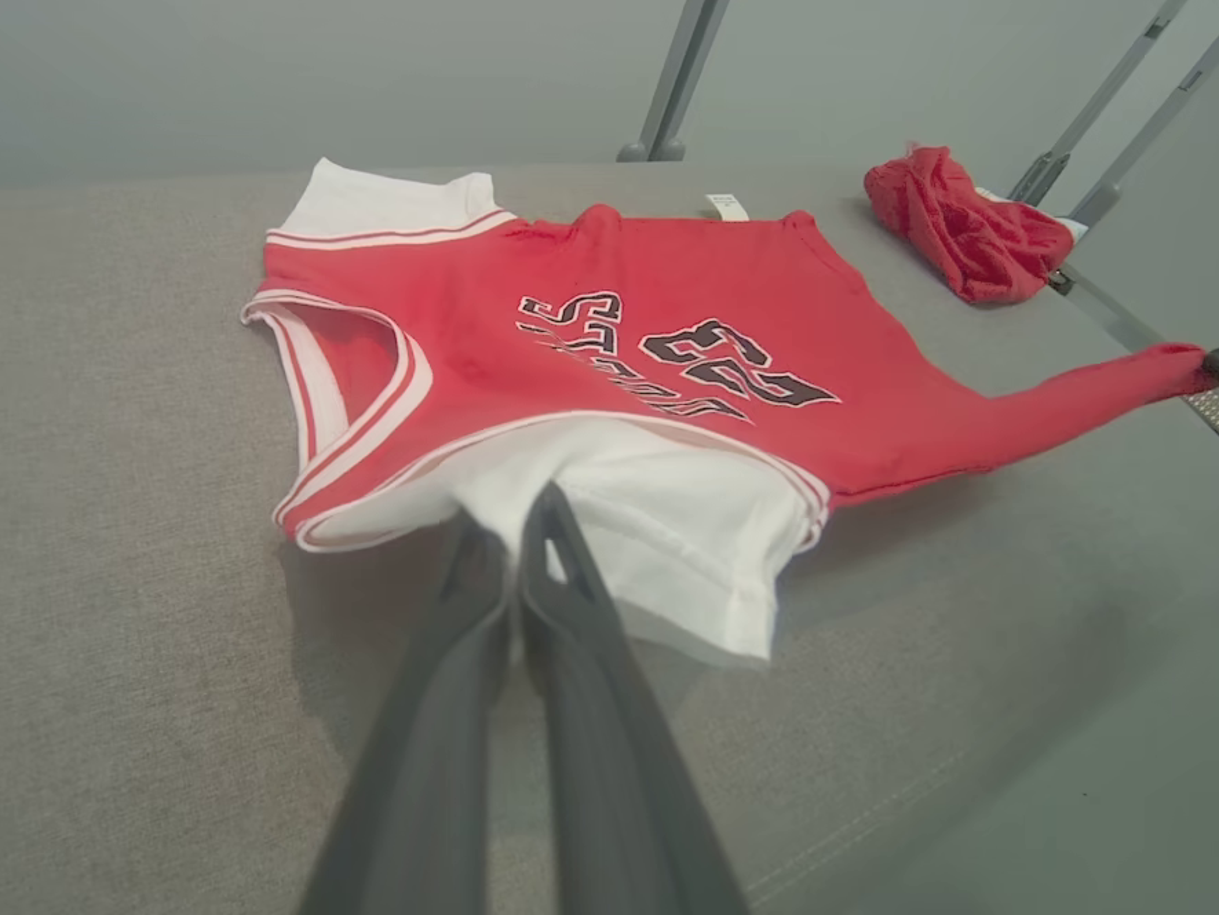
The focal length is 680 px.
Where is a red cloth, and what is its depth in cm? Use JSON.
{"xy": [996, 244], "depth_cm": 50.6}
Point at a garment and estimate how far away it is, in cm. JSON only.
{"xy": [665, 361], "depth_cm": 37.3}
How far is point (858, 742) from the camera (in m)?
0.29
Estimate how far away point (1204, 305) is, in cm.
111.6
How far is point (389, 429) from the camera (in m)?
0.29
